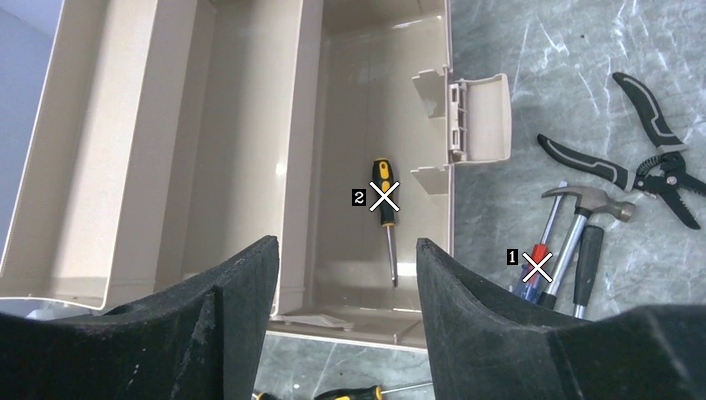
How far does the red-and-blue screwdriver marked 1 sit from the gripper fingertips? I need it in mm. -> 294 millimetres.
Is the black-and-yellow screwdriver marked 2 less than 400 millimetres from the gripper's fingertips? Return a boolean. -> True
